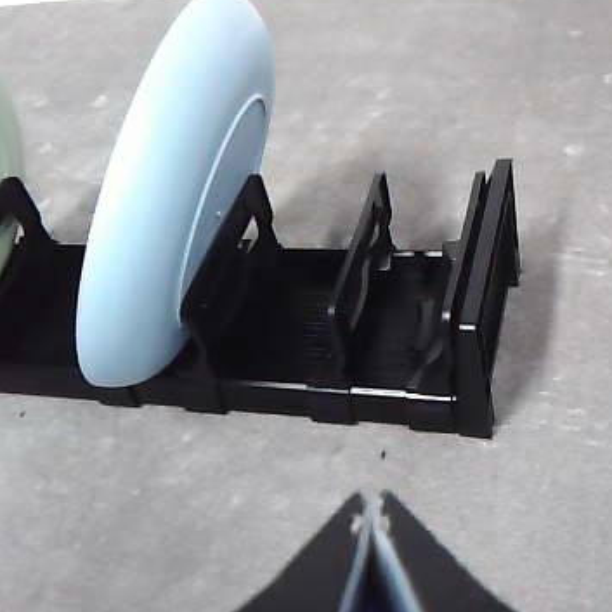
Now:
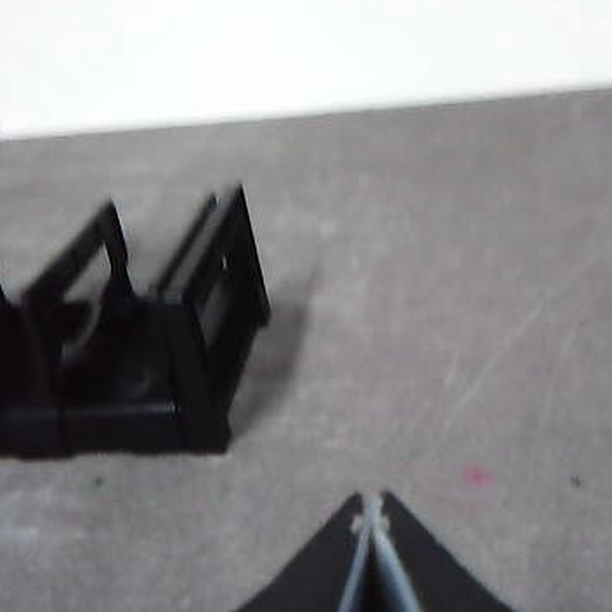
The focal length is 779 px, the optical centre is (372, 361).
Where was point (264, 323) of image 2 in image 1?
[515, 283]
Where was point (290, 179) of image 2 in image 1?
[527, 70]
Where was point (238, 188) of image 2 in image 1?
[508, 167]
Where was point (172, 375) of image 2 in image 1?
[454, 379]
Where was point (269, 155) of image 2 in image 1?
[501, 29]
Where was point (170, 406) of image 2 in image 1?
[449, 396]
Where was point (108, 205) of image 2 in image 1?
[380, 176]
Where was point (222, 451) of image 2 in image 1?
[489, 437]
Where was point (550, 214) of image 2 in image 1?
out of view
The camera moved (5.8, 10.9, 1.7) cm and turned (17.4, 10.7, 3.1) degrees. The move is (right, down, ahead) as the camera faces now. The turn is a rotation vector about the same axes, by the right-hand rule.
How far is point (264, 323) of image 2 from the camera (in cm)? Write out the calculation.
In image 1: (515, 283)
Lens distortion: small
Corrected for the turn = (515, 283) rotated by (-17.4, -10.7, -3.1) degrees = (370, 518)
Disparity in y = 518 − 323 = 195 px
Pixels from centre = 518 − 361 = 157 px
Depth = (focal length × move down − pixels from centre × move ahead) / disparity = (779 × 10.9 − 157 × 1.7) / 195 = (8491.1 − 266.9) / 195 = 8224.2 / 195 = 42.2 cm
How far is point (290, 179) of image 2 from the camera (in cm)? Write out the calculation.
In image 1: (527, 70)
Lens distortion: small
Corrected for the turn = (527, 70) rotated by (-17.4, -10.7, -3.1) degrees = (365, 319)
Disparity in y = 319 − 179 = 140 px
Pixels from centre = 319 − 361 = -42 px
Depth = (focal length × move down − pixels from centre × move ahead) / disparity = (779 × 10.9 − (-42) × 1.7) / 140 = (8491.1 − (-71.4)) / 140 = 8562.5 / 140 = 61.2 cm
